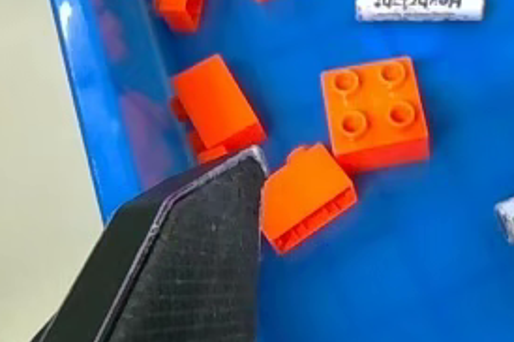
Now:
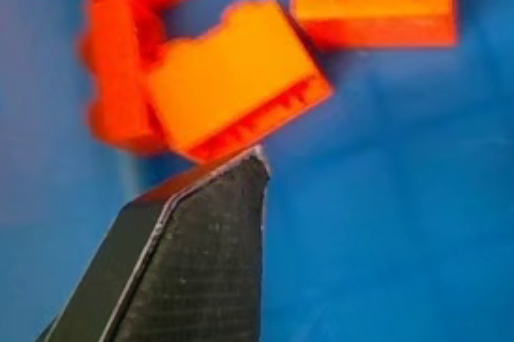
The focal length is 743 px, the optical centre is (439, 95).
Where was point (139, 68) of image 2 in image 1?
hidden
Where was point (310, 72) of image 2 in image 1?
[347, 185]
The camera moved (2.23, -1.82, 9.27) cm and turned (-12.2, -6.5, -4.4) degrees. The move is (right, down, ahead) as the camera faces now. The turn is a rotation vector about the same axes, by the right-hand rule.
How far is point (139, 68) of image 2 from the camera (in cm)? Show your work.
Same point in image 1: hidden, so can't triangulate
Depth ≈ 14.7 cm
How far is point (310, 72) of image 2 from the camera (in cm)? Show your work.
Same point in image 1: (347, 185)
Lens distortion: small
Without the rotation = (347, 185) rotated by (12.2, 6.5, 4.4) degrees = (432, 22)
Parallax in x = 432 − 310 = 122 px
Pixels from centre = 432 − 439 = -7 px
Depth = (focal length × move right − pixels from centre × move ahead) ÷ parallax = (743 × 2.23 − (-7) × 9.27) ÷ 122 = (1656.89 − (-64.89)) ÷ 122 = 1721.78 ÷ 122 = 14.1 cm
